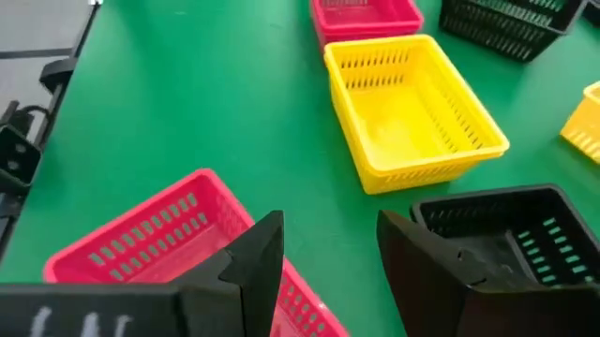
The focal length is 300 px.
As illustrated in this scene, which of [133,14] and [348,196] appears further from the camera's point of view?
[133,14]

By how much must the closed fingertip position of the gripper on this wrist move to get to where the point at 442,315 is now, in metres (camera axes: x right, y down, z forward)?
(0.020, 0.013, -0.043)

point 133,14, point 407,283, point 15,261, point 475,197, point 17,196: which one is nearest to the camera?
point 407,283

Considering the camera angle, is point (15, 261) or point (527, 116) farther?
point (527, 116)

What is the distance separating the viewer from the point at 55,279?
0.559 ft

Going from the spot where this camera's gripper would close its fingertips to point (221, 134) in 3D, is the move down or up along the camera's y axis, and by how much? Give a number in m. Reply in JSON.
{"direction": "up", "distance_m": 0.055}

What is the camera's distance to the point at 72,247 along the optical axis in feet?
0.591

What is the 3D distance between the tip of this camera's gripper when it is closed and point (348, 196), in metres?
0.163

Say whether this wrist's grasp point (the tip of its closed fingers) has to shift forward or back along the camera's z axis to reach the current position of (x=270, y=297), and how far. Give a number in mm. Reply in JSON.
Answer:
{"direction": "back", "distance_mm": 27}

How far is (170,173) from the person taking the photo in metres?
0.277

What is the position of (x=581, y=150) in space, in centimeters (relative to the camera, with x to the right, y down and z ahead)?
(27.9, -2.0, 30.1)

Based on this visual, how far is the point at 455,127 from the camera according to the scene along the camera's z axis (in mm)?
276

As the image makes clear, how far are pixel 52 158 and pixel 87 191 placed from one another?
0.189 feet

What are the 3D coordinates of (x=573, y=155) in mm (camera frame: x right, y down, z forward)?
(267, -14, 297)

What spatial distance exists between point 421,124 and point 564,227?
0.484 feet

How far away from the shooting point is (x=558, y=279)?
21.2 centimetres

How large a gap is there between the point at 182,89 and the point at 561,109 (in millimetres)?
421

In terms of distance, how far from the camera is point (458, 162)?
22.4cm

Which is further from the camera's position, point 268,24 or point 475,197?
point 268,24

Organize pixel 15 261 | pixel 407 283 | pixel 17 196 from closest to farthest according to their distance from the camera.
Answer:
pixel 407 283
pixel 15 261
pixel 17 196

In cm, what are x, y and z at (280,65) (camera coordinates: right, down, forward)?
(-2.6, -12.5, 36.5)

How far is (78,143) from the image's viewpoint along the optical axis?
293 millimetres

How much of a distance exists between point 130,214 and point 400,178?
0.639ft

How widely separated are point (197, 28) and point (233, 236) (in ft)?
1.009

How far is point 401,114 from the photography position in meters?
0.317

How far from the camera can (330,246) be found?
0.243m

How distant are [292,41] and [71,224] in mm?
311
